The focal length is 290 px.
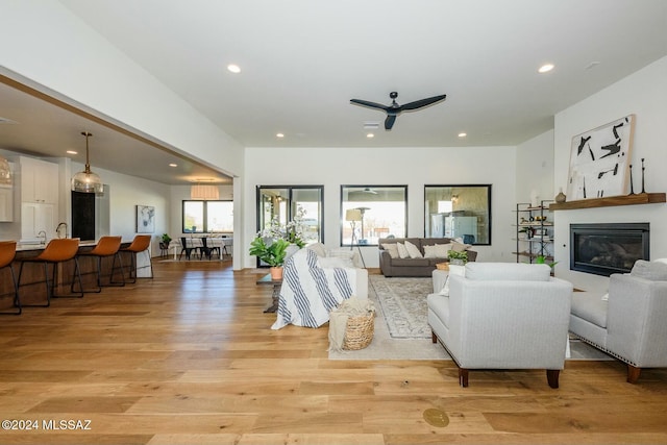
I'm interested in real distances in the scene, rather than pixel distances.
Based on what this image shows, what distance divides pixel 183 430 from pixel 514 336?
217cm

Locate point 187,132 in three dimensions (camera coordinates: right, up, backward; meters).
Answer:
(-2.29, 1.40, -4.49)

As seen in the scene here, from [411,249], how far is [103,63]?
18.6 ft

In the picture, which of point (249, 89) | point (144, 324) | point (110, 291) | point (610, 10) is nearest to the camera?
point (610, 10)

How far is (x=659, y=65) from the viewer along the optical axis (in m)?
3.46

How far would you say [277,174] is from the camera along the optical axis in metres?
7.35

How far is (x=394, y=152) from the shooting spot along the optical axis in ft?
24.1

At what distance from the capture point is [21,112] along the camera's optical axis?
4.04 metres

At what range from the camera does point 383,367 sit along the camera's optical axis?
2348mm

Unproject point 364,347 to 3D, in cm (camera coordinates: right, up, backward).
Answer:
(29, -117, -268)

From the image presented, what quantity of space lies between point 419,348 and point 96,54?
423 centimetres

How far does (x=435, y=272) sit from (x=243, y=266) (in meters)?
5.02

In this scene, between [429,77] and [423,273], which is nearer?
[429,77]

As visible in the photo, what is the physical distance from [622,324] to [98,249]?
678cm

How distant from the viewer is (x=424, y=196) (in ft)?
24.1

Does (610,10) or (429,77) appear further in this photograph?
(429,77)

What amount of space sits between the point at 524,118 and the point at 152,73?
19.8 ft

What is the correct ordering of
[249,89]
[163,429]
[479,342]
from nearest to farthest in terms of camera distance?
[163,429]
[479,342]
[249,89]

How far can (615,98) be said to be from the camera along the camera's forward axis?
4035mm

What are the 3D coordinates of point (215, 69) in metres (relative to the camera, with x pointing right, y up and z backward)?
(-1.45, 1.88, -3.52)

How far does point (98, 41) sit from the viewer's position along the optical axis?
2848mm

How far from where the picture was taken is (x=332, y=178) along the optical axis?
7.34m

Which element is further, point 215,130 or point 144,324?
point 215,130
